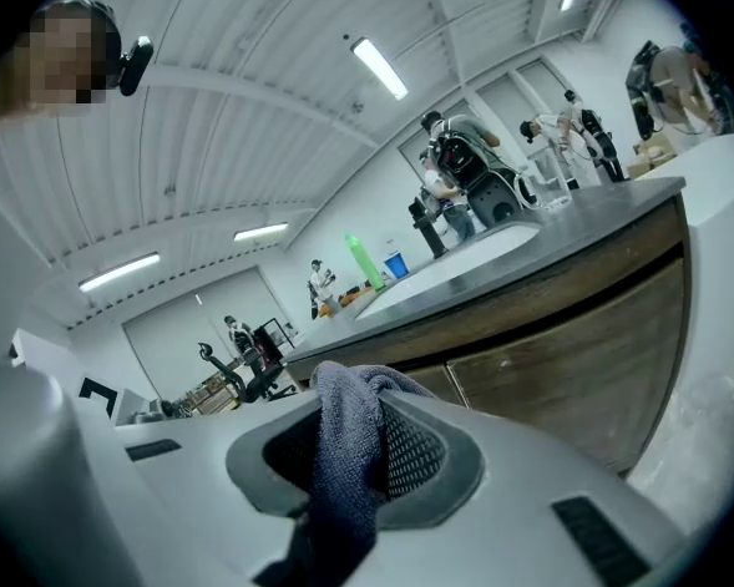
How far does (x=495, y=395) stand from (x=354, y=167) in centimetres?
417.4

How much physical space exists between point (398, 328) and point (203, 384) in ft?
14.097

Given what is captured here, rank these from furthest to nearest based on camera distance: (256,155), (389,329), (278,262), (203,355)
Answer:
(278,262) > (256,155) > (203,355) > (389,329)

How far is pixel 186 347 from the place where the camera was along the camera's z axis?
2.734m

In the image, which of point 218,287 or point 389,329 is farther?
point 218,287

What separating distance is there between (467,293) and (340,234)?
428.2 cm

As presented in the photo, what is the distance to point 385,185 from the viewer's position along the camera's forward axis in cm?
343.3

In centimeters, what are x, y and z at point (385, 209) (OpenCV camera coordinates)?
(38.6, -167.6, 361.0)

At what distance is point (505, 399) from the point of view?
219mm

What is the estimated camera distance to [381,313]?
31.9 cm

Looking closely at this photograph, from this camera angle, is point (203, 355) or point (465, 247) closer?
point (465, 247)

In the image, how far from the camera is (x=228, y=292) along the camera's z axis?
3773 millimetres

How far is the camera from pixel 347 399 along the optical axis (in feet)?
0.291

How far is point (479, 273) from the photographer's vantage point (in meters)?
0.222

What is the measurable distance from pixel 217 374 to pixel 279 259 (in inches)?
131.33

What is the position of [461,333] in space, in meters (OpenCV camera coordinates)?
(0.117, 0.049, 0.217)

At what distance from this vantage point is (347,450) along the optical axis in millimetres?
75
